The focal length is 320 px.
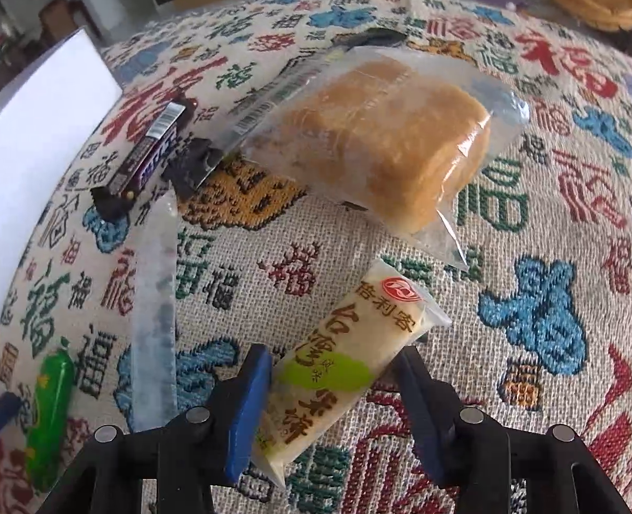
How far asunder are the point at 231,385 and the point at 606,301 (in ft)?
0.552

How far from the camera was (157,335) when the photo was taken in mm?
130

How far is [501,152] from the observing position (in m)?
0.159

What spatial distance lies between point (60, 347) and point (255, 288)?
14.2 cm

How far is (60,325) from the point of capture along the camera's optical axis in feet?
0.522

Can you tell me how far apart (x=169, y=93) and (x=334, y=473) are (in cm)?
31.4

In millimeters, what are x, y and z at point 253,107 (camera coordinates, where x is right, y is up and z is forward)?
(-41, 96, 189)

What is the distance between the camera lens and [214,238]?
0.537 ft

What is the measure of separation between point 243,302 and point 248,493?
85mm

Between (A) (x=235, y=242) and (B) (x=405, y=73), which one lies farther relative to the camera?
(A) (x=235, y=242)

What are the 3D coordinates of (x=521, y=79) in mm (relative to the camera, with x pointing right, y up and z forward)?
(161, 145, 190)

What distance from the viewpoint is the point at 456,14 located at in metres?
0.255

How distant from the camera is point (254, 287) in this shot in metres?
0.146

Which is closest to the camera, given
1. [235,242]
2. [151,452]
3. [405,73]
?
[151,452]

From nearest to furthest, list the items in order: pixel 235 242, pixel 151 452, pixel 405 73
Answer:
pixel 151 452
pixel 405 73
pixel 235 242

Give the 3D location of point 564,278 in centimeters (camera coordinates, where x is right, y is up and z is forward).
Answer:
(11.9, -0.9, 12.1)

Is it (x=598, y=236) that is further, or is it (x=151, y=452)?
(x=598, y=236)

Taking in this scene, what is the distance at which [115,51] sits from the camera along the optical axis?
1.307 ft

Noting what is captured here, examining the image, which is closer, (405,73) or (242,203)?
(405,73)

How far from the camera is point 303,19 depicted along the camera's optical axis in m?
0.282

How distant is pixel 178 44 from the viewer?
0.321 m

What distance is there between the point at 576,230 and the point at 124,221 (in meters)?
0.266

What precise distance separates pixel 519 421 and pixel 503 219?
9.5cm
